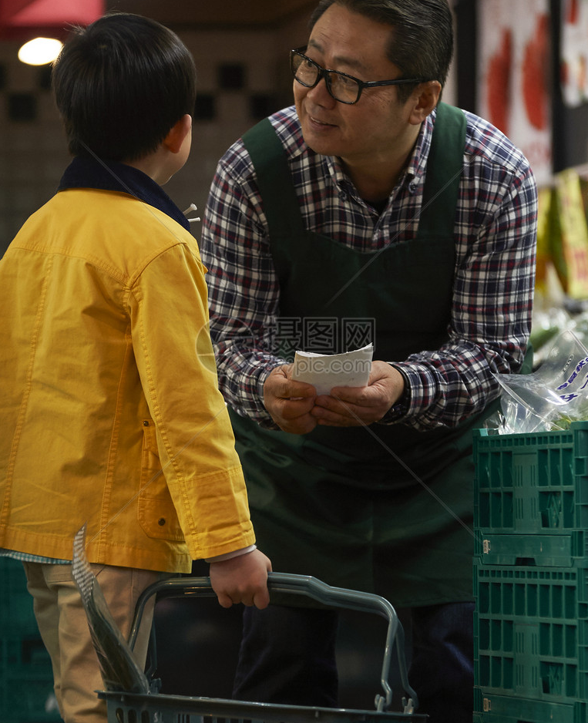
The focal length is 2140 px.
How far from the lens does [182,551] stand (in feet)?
10.9

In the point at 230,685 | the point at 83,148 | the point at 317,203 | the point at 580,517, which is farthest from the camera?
the point at 230,685

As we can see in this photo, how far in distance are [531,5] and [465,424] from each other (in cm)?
662

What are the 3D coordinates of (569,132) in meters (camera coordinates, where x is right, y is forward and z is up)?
(1.29, 10.05, 1.08)

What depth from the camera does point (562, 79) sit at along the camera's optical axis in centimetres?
998

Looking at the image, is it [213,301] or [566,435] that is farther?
[213,301]

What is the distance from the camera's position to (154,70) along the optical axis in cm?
346

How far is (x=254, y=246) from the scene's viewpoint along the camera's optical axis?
413cm

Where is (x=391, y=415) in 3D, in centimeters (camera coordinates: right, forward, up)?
(18, 389, -10)

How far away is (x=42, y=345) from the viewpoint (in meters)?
3.24

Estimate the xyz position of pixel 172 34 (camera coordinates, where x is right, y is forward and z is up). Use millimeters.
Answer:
(-203, 3558, 545)

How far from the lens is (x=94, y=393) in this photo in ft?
10.5

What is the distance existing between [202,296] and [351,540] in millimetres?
983

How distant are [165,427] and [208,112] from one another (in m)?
12.3

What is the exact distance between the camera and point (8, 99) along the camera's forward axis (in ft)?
50.1

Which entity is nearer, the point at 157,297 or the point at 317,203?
the point at 157,297

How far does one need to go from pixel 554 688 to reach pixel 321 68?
51.6 inches

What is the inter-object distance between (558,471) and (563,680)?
0.29 meters

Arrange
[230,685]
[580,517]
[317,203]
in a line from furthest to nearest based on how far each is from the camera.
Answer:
1. [230,685]
2. [317,203]
3. [580,517]

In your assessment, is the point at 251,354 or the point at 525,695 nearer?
the point at 525,695

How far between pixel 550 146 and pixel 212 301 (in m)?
6.27

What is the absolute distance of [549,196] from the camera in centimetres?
891

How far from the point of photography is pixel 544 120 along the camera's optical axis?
33.9 feet
